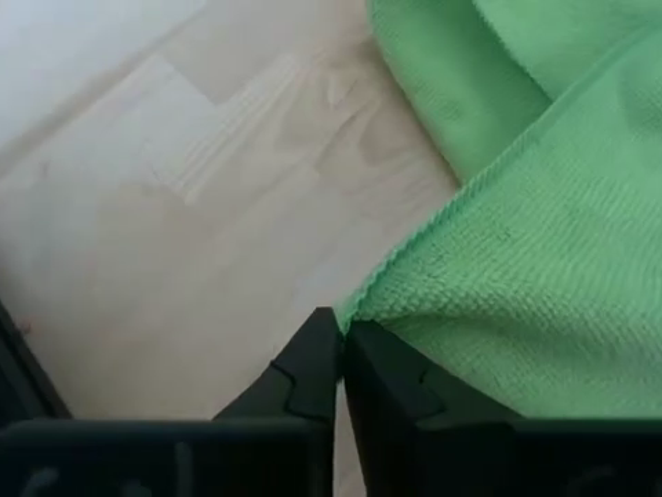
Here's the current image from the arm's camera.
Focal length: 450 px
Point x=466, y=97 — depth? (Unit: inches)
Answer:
7.0
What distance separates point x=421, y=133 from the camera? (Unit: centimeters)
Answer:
18.2
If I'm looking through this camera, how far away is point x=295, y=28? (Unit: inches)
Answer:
8.1
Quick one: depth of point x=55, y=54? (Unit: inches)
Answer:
8.6
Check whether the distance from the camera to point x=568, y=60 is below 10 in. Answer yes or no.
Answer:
yes
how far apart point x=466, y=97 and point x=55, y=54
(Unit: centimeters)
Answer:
20.2
